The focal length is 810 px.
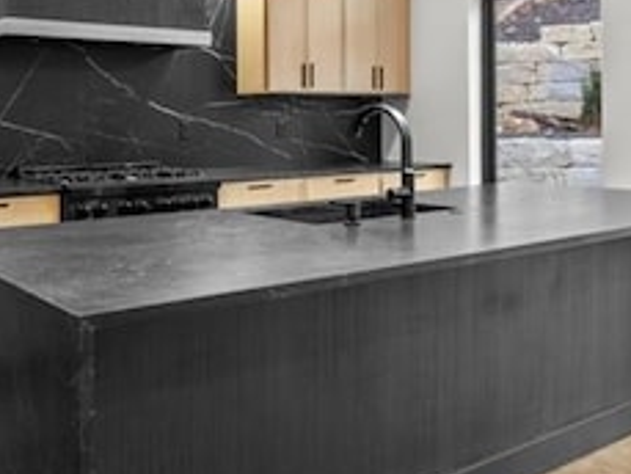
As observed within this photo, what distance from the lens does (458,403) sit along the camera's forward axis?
268cm

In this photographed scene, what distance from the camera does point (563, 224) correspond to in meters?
2.63

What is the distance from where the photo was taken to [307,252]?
2.02 metres

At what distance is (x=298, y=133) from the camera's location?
5.70m

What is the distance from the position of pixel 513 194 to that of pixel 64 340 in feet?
7.83

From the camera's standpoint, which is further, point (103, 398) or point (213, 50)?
point (213, 50)

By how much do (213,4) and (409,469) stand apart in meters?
3.48

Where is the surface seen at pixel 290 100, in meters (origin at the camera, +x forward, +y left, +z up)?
(5.61, 0.19, 0.95)

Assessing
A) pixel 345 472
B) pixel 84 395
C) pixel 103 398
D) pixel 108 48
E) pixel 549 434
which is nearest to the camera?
pixel 84 395

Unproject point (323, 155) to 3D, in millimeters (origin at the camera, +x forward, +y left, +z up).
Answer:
(5853, -31, 593)

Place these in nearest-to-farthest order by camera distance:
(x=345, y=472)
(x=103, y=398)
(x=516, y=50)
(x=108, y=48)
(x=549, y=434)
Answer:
1. (x=103, y=398)
2. (x=345, y=472)
3. (x=549, y=434)
4. (x=108, y=48)
5. (x=516, y=50)

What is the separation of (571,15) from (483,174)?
3.93ft

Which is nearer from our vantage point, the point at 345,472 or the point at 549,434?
the point at 345,472

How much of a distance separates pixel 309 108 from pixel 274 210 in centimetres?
308

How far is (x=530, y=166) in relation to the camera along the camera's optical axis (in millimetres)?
5657

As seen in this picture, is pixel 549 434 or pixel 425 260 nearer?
pixel 425 260

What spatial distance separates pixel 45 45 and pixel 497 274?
2760 mm

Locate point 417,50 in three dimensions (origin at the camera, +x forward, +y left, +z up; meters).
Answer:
(5.93, -0.70, 1.35)

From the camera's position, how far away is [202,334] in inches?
77.6

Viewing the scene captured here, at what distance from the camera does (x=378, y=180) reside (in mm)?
5513

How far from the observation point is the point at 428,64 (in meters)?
5.88

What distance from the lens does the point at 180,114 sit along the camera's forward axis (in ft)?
16.2

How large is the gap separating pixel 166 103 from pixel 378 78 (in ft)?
5.36
